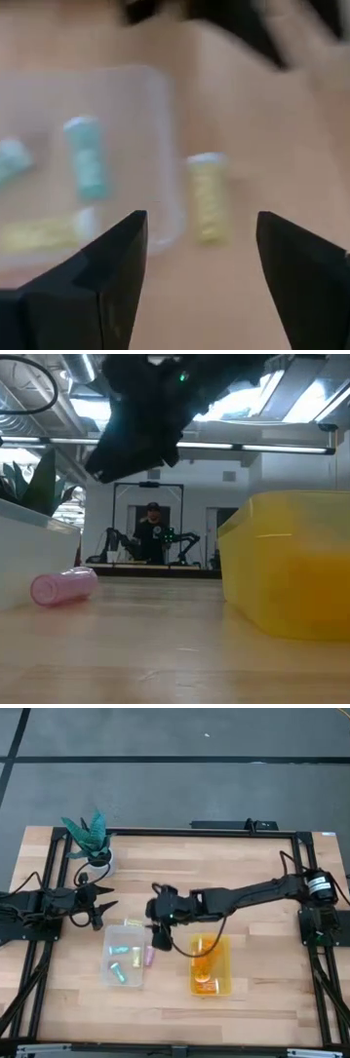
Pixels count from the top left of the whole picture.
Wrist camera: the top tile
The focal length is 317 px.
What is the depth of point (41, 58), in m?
0.308
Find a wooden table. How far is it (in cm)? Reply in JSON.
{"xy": [327, 165], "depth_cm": 25.9}
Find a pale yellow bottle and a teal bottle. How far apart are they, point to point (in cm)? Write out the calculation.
Pale yellow bottle: at (208, 197), depth ~ 24.6 cm
Teal bottle: at (85, 158), depth ~ 26.0 cm
Offset in the image plane ~ 10.4 cm
Depth offset = 26.0 - 24.6 = 1.4 cm
Total distance = sqrt(offset in the image plane**2 + depth offset**2) = sqrt(10.4**2 + 1.4**2) = 10.5 cm
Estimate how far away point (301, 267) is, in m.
0.078
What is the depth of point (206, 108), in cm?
28.3
